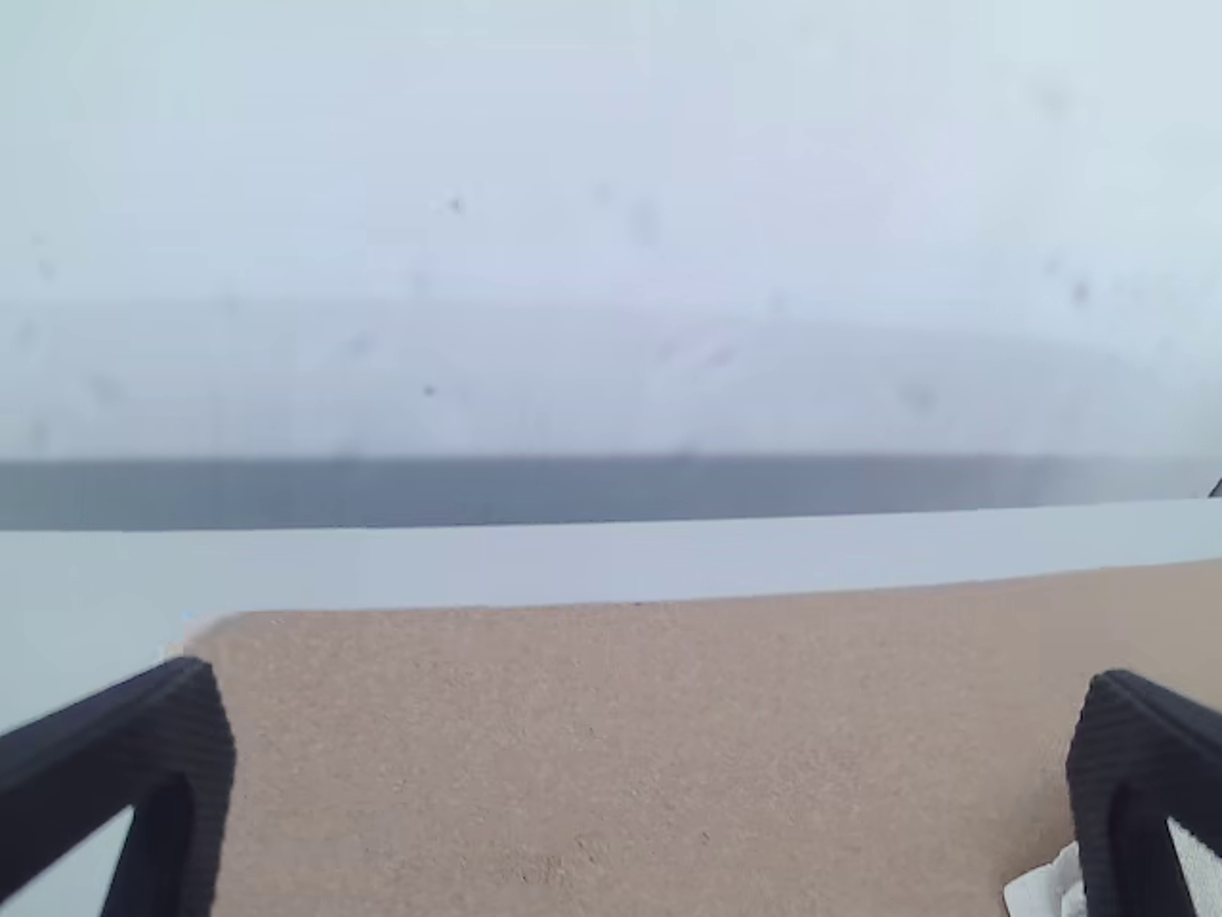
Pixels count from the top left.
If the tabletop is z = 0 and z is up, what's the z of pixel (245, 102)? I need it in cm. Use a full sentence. Measured up from the tabletop, pixel (245, 102) is at 9.7 cm.
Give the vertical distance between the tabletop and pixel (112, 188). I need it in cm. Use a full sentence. Measured up from the tabletop, pixel (112, 188) is at 4.0 cm.
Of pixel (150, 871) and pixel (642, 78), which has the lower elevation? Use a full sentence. Of pixel (150, 871) and pixel (642, 78), pixel (642, 78) is lower.
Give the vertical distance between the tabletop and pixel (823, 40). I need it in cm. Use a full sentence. Measured up from the tabletop, pixel (823, 40) is at 17.6 cm.
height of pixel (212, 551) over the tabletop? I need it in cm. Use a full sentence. Measured up from the tabletop, pixel (212, 551) is at 0.0 cm.
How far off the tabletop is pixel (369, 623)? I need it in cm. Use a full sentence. Relative to the tabletop, the height of pixel (369, 623) is 0.0 cm.
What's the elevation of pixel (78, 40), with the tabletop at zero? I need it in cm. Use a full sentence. Relative to the tabletop, the height of pixel (78, 40) is 14.5 cm.
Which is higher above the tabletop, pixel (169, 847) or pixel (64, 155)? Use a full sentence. Of pixel (169, 847) and pixel (64, 155), pixel (169, 847) is higher.
